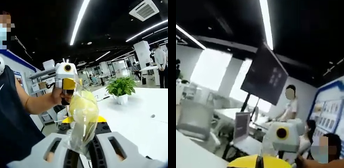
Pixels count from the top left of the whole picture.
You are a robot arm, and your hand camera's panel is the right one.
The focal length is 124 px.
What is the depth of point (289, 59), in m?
3.637
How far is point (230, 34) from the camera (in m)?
3.585
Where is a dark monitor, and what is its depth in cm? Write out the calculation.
Location: (266, 76)
Opposite edges: (257, 97), (275, 56)
Span in the image = sqrt((275 - 257)**2 + (97 - 56)**2) = 45 px
True span ~ 34.9 cm
Distance from the camera = focal length * true span / span in the image = 124 * 34.9 / 45 = 96.2 cm
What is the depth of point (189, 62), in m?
5.089
